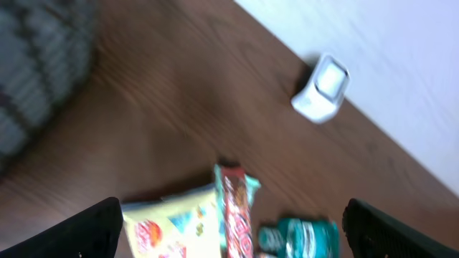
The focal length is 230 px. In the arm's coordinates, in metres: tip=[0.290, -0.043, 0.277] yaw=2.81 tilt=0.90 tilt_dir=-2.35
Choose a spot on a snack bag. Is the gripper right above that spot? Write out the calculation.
Snack bag: at (171, 226)
Where the gripper would land: (136, 208)
Offset right in the picture ~ 0.044 m
Offset up in the picture ~ -0.022 m
Picture right, in the arm's axes = (cos(yaw), sin(yaw)) = (cos(2.81), sin(2.81)) = (-0.946, 0.326)
Picture up, in the arm's axes = (-sin(yaw), cos(yaw)) = (-0.326, -0.946)
Move = offset right * picture right + offset up * picture up = 0.044 * (-0.946, 0.326) + (-0.022) * (-0.326, -0.946) = (-0.034, 0.035) m
Goal = tip + move = (0.290, -0.043) + (-0.034, 0.035) = (0.256, -0.008) m
Distance to move = sqrt((-0.034)**2 + 0.035**2) = 0.049 m
Lined up (within 0.02 m)? 0.049 >= 0.02, so no
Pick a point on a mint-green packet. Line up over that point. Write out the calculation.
Mint-green packet: at (254, 185)
Where the gripper would land: (136, 208)
Offset right in the picture ~ 0.189 m
Offset up in the picture ~ 0.042 m
Picture right, in the arm's axes = (cos(yaw), sin(yaw)) = (cos(2.81), sin(2.81)) = (-0.946, 0.326)
Picture up, in the arm's axes = (-sin(yaw), cos(yaw)) = (-0.326, -0.946)
Move = offset right * picture right + offset up * picture up = 0.189 * (-0.946, 0.326) + 0.042 * (-0.326, -0.946) = (-0.192, 0.022) m
Goal = tip + move = (0.290, -0.043) + (-0.192, 0.022) = (0.098, -0.021) m
Distance to move = sqrt((-0.192)**2 + 0.022**2) = 0.193 m
Already lined up (within 0.02 m)? 0.193 >= 0.02, so no
